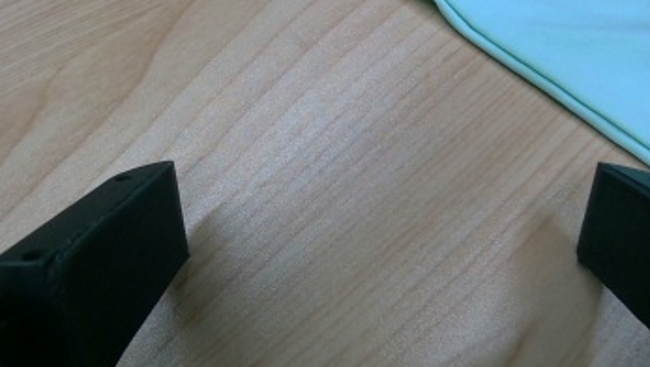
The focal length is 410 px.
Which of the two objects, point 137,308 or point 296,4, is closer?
point 137,308

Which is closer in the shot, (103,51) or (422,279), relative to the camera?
(422,279)

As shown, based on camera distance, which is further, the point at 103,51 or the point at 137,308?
the point at 103,51

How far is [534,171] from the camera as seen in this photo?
3.98 inches

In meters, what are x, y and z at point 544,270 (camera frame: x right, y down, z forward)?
(0.051, 0.020, 0.091)

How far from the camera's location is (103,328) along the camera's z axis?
62 millimetres

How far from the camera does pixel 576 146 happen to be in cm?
10.3

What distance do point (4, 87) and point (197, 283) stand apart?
83 mm

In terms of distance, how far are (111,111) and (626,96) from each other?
0.143 metres

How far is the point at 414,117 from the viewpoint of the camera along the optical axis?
0.109 metres

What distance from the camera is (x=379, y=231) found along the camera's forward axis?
97mm

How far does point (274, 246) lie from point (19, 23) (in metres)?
0.109

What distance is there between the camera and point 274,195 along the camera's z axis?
0.336 ft

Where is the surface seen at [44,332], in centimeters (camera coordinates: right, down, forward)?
(-3.8, 2.0, 5.7)

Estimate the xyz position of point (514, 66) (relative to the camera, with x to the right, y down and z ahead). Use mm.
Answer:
(55, -34, 113)

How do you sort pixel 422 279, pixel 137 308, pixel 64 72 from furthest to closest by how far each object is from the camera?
1. pixel 64 72
2. pixel 422 279
3. pixel 137 308

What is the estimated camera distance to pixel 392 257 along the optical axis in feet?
0.311

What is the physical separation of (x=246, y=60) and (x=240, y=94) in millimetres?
12

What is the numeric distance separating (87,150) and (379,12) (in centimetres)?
9.2

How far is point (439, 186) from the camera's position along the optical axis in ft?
0.332

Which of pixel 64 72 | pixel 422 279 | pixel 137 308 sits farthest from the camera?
pixel 64 72

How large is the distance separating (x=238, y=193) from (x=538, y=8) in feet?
0.350

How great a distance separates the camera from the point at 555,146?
4.07 inches
